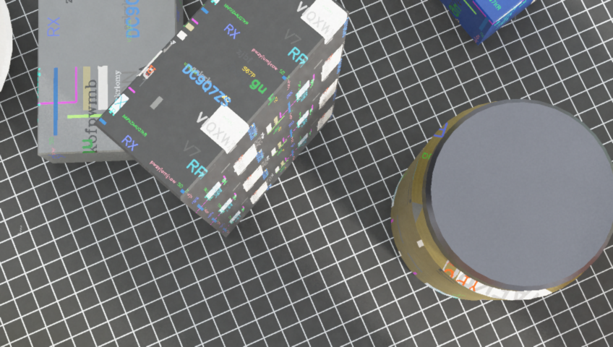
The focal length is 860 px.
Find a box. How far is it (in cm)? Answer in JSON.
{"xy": [232, 101], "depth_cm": 29.6}
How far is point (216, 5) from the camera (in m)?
0.302
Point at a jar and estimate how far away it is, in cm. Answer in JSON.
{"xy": [505, 202], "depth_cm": 35.1}
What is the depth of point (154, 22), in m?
0.452
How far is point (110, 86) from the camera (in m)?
0.446
